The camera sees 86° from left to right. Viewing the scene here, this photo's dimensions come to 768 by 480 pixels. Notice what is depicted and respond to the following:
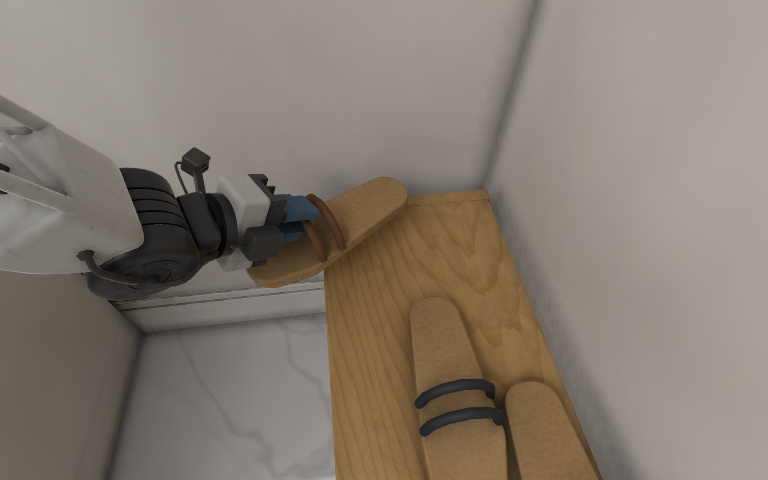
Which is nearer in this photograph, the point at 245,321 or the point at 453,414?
the point at 453,414

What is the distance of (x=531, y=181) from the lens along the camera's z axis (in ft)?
1.974

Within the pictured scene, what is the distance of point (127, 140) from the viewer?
0.612 m

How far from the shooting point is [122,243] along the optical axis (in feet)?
1.026

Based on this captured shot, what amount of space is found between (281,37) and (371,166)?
25.7 centimetres

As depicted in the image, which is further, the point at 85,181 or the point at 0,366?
the point at 0,366

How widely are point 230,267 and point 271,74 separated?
0.281 metres

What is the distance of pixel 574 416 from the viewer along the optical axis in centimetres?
49.0

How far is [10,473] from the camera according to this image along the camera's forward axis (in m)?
0.605

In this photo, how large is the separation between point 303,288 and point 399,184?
467 millimetres

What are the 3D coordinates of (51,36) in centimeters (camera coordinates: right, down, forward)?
(-39.6, -24.2, 48.9)

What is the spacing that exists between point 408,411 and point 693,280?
0.321m

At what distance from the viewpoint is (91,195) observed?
0.914 ft

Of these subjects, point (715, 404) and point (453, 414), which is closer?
point (715, 404)

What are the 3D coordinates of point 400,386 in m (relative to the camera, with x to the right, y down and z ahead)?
(0.020, 0.181, 0.508)

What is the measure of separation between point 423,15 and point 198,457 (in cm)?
92.2

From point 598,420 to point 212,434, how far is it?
2.512 ft

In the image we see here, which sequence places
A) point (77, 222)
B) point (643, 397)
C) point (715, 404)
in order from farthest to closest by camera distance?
point (643, 397) > point (715, 404) > point (77, 222)

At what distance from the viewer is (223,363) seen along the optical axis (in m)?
0.981

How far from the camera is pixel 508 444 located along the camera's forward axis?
47.0cm

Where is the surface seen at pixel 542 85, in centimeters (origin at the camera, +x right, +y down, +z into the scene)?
(21.0, -20.5, 54.5)

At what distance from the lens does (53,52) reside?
503 mm

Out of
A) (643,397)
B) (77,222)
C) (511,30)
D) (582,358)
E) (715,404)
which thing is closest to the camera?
(77,222)
